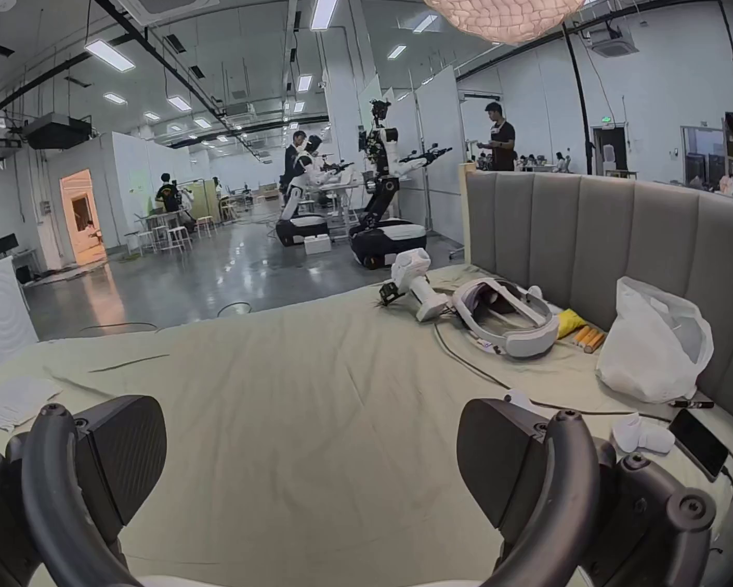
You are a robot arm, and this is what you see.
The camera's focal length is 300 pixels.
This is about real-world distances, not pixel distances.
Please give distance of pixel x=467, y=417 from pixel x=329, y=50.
6.7 meters

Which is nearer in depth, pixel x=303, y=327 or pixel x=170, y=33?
Pixel x=303, y=327

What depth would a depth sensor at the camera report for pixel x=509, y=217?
0.8 meters

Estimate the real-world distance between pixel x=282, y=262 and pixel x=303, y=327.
2.6 meters

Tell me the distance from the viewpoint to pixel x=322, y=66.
4.8 meters

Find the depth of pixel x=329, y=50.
4.6 meters

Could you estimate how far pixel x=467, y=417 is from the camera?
0.1 meters

